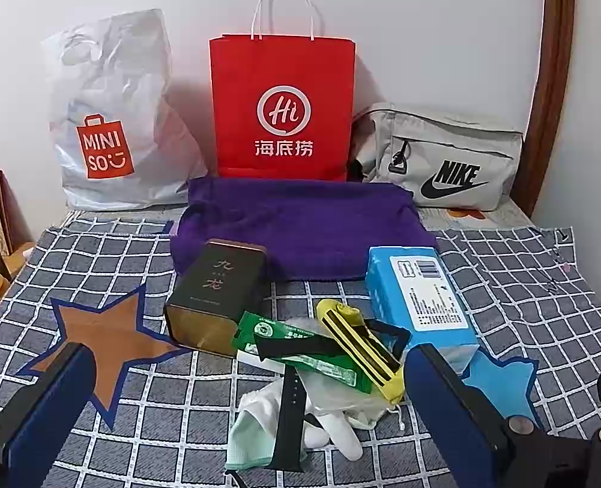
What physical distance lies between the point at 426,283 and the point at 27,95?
2.679 ft

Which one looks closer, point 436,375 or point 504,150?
point 436,375

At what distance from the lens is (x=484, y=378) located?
1.172 feet

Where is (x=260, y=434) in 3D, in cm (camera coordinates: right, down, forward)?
(-2.8, 15.5, 27.2)

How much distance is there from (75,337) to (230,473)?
0.767ft

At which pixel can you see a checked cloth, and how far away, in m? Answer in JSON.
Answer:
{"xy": [161, 431], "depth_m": 0.285}

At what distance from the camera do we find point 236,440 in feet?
0.875

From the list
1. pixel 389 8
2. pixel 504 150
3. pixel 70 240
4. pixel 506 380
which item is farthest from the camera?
pixel 504 150

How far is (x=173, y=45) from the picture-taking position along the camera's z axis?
581mm

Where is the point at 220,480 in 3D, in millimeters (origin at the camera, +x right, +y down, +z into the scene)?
(-60, 197, 256)

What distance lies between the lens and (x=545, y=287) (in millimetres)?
490

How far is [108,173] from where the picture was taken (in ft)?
1.657

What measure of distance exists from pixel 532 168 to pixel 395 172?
1.401ft

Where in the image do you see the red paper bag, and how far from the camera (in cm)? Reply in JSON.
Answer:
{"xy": [283, 107], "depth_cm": 56.1}

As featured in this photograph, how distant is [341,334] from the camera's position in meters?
0.299

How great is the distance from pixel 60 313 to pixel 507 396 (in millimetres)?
529

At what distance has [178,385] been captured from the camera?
1.083 ft

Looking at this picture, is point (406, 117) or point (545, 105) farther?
point (545, 105)

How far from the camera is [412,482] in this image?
26.6cm
